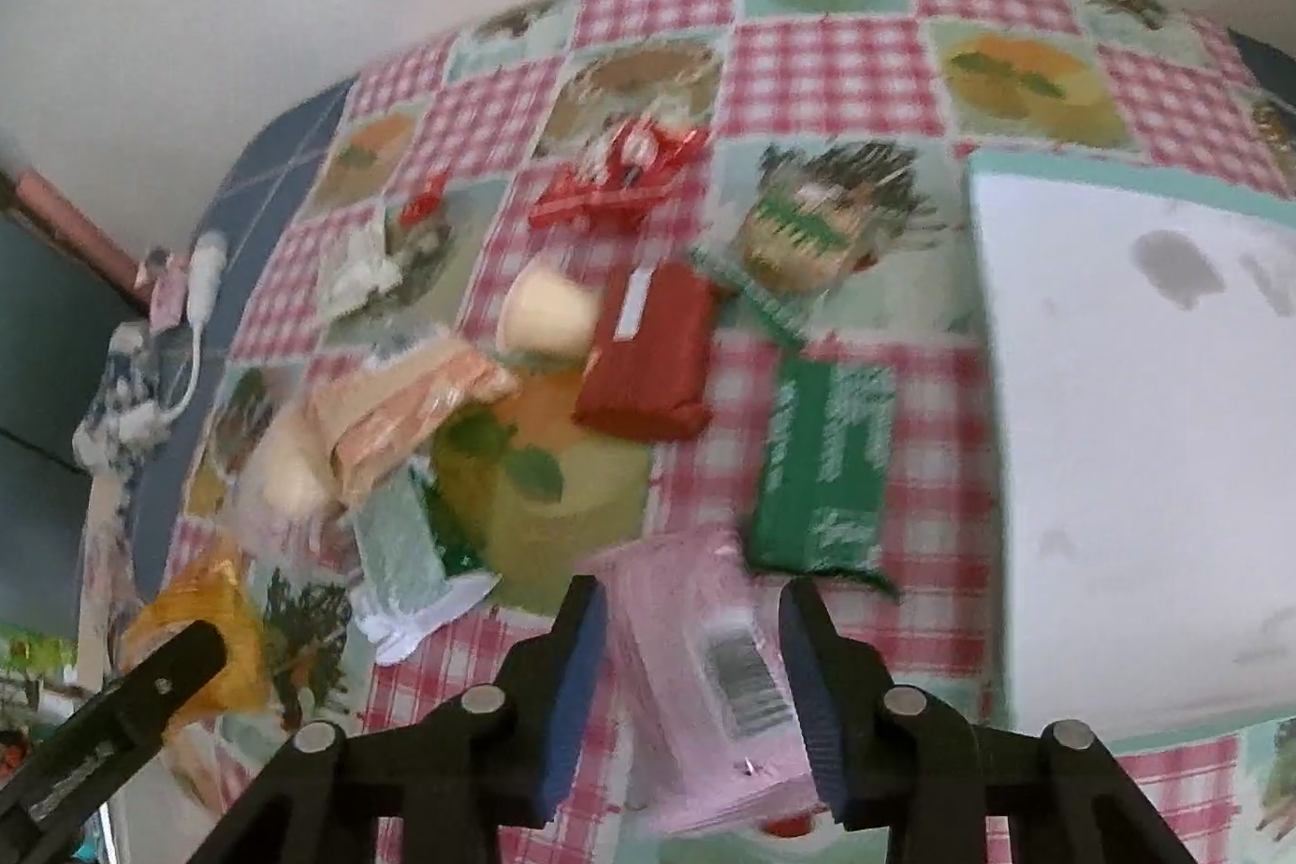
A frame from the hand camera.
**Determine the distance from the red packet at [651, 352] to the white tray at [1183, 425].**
21.9 cm

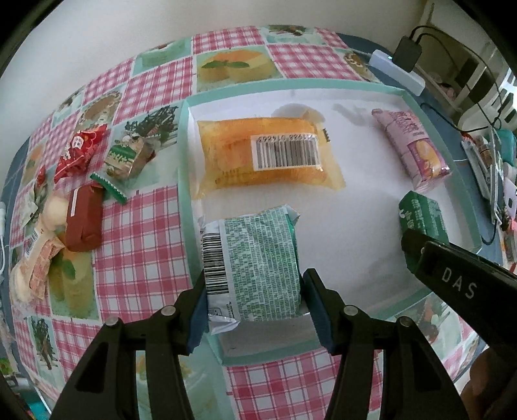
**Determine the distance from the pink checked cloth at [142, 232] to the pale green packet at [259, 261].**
11.9 cm

